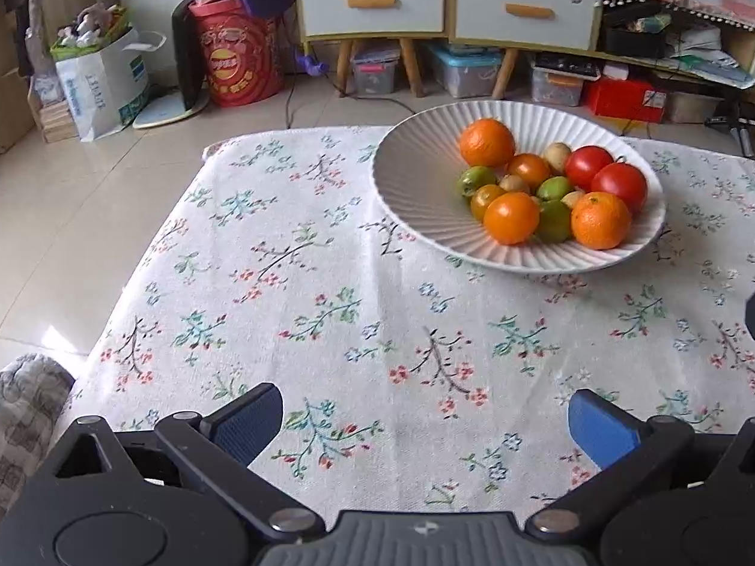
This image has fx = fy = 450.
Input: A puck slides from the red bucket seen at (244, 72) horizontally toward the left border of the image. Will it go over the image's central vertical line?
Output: no
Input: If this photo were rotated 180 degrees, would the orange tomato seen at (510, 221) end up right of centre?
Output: no
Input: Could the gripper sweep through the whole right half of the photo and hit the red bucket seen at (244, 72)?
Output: no
